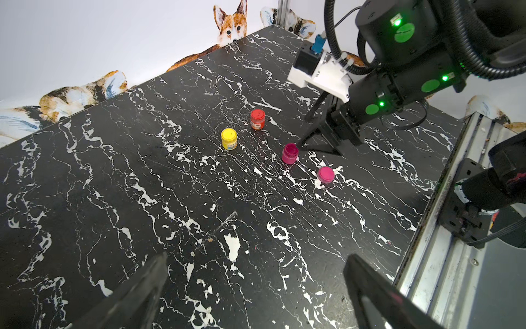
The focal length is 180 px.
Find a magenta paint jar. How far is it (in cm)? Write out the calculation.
Position in the image: (289, 155)
Edges: (288, 164), (291, 143)
Span in pixels = √((291 - 288)² + (164 - 143)²) = 21 px
Physical span ≈ 4.3 cm
Distance = focal length · physical span / span in pixels = 180 · 4.3 / 21 = 36.9 cm
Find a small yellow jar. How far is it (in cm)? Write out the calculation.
Position in the image: (229, 135)
Edges: (229, 128), (229, 149)
Span in pixels = 149 - 128 = 21 px
Physical span ≈ 4.3 cm
Distance = focal length · physical span / span in pixels = 180 · 4.3 / 21 = 36.9 cm
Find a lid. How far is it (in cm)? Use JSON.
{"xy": [258, 114], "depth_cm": 42.5}
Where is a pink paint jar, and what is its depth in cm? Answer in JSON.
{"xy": [326, 173], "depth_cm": 38.4}
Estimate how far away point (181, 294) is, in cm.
27.6
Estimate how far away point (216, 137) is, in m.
0.428
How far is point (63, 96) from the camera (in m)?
0.446
